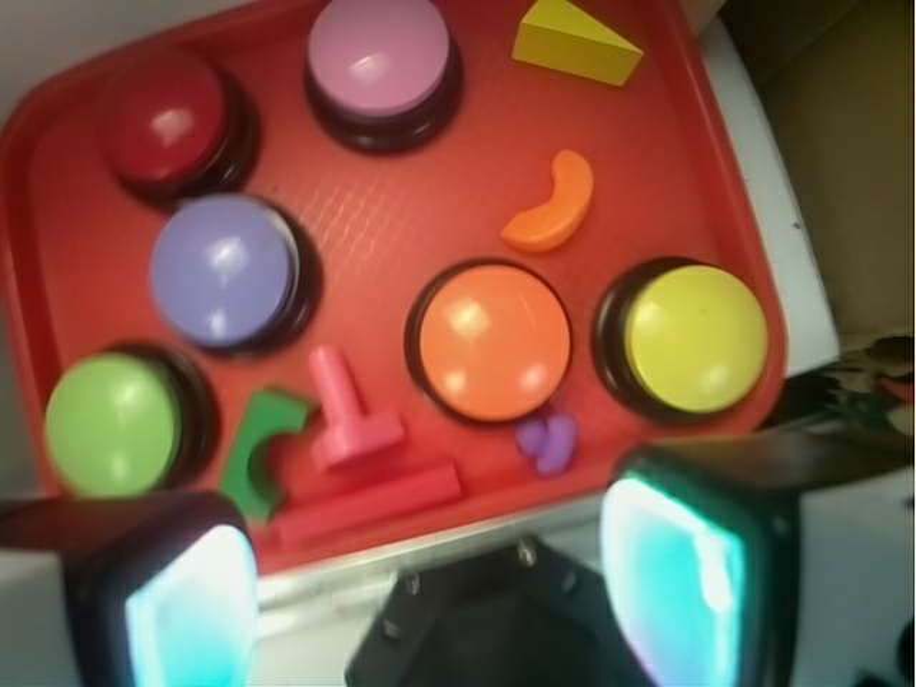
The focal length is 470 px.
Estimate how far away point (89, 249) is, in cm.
25.9
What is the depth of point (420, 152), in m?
0.260
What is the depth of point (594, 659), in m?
0.212
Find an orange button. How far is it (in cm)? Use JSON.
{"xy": [488, 328], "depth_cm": 22.4}
